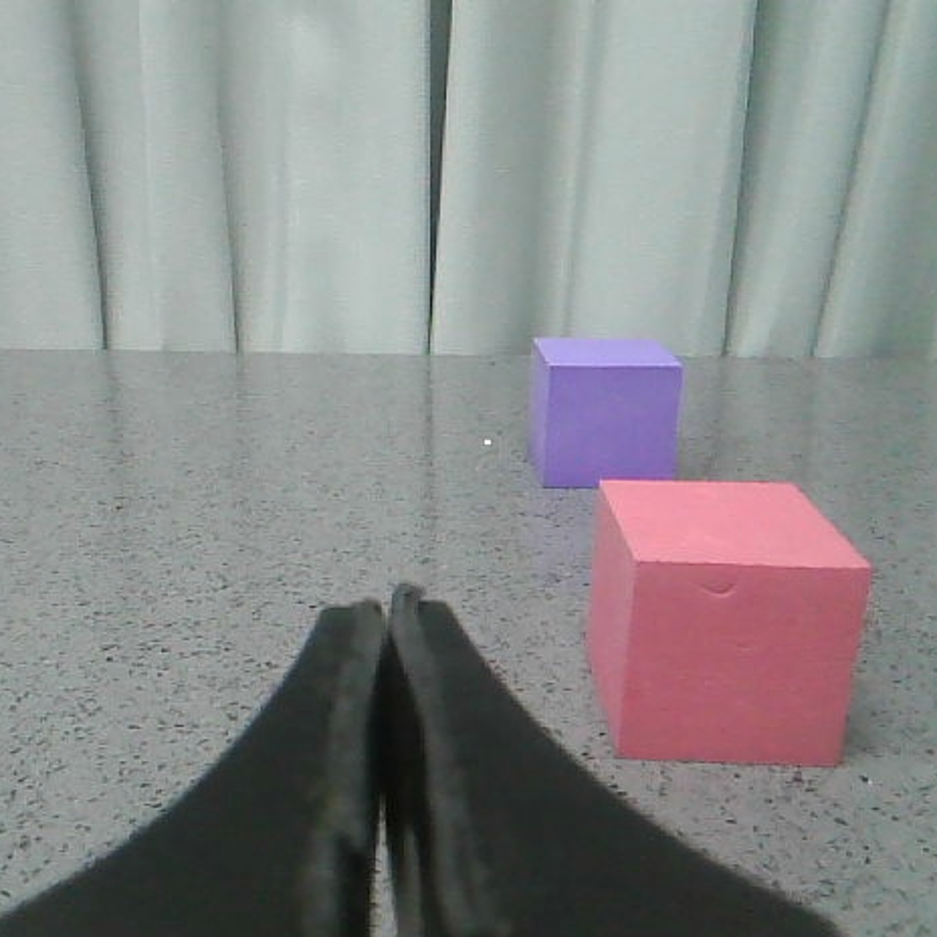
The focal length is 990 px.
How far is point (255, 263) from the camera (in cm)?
72.7
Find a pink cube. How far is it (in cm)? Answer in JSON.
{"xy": [730, 590], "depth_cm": 25.5}
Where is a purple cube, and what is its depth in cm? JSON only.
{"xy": [604, 394], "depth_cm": 45.4}
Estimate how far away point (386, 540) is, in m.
0.413
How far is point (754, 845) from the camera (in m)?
0.242
